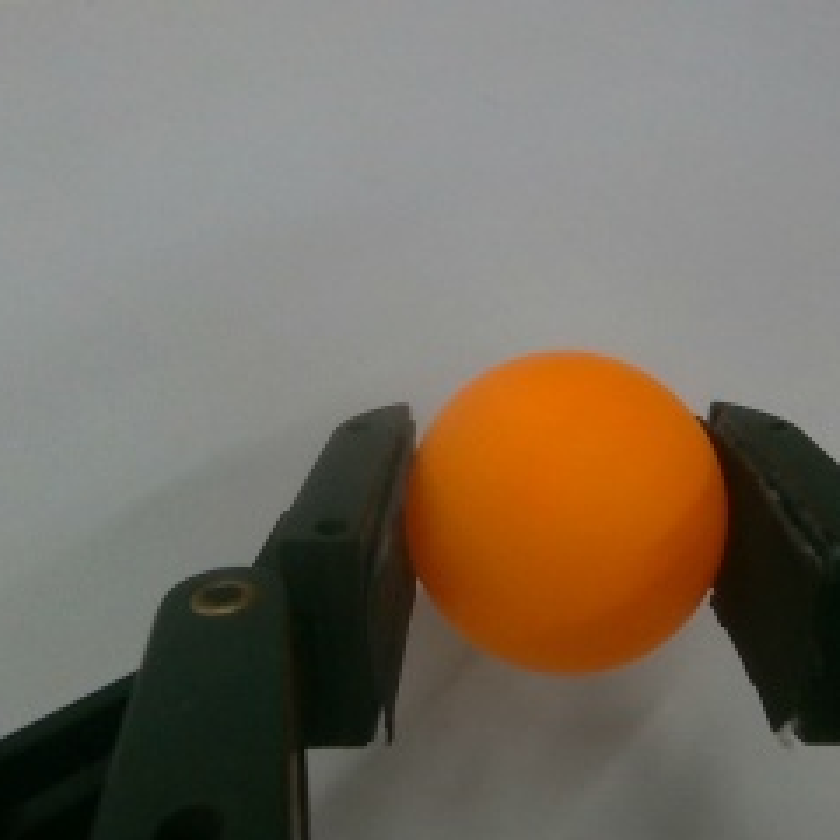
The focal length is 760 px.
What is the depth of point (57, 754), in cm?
6.2
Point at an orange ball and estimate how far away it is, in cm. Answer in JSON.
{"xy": [565, 505], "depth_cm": 6.9}
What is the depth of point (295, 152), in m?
0.185
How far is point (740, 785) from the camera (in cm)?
12.0
